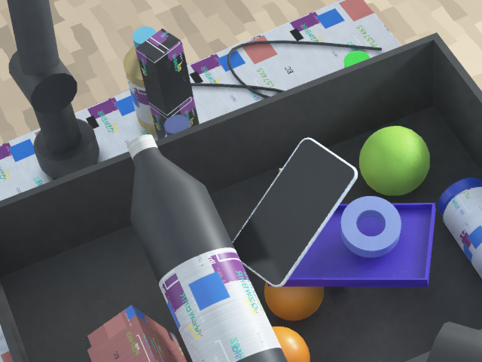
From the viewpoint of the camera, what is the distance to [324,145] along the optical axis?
160.5 cm

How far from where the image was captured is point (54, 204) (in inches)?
58.56

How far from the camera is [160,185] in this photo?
133.7 cm

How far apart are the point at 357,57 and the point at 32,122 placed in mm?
1271

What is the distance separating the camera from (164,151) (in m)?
1.50

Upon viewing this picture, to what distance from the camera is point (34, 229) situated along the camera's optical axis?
59.21 inches

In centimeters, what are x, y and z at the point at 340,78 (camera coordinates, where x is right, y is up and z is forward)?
(11.8, 12.2, 152.6)

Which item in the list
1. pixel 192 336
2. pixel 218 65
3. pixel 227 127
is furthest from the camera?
pixel 218 65

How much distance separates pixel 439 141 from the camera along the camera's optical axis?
5.230 ft

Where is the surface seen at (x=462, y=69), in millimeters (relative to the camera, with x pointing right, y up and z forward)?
(259, 130, 1506)

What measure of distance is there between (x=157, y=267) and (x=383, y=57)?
0.41 m

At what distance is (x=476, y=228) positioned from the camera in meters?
1.43

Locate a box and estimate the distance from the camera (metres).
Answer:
(166,79), 1.503 metres

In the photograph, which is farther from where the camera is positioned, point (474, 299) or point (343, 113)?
point (343, 113)

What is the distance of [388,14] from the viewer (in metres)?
2.86

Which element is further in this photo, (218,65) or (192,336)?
(218,65)

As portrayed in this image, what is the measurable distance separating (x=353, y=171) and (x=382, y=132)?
0.15 m

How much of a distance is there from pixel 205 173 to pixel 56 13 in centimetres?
153.6
